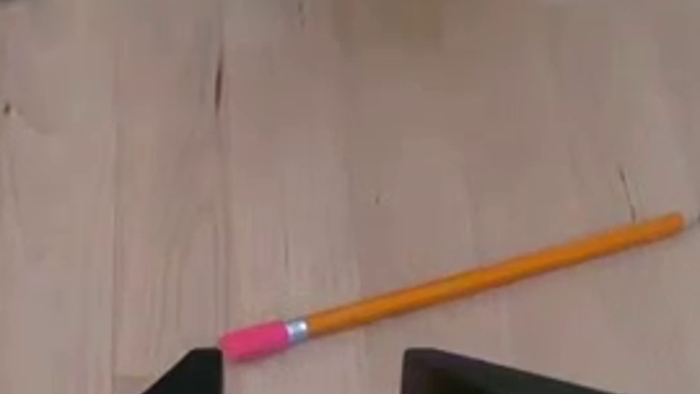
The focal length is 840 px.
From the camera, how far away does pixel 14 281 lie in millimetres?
306

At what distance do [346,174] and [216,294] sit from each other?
0.241ft

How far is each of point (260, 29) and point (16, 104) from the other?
11.0 cm

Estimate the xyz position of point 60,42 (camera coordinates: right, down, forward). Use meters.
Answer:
(-0.126, -0.067, 0.354)

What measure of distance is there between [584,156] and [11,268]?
238 millimetres

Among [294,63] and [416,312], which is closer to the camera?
[416,312]

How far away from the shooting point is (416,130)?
0.36m

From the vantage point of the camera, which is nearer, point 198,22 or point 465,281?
point 465,281

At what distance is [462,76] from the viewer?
37.6cm

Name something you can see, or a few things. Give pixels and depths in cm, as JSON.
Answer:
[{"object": "pencil", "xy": [460, 283], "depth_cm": 32.7}]

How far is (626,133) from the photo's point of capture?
0.38 metres

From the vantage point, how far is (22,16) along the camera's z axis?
1.173 ft

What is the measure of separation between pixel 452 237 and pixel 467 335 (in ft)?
0.13

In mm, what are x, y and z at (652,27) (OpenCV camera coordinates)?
(133, -75, 402)

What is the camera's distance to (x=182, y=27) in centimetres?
36.6

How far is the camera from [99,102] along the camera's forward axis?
1.130 feet

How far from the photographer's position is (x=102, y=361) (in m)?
0.30
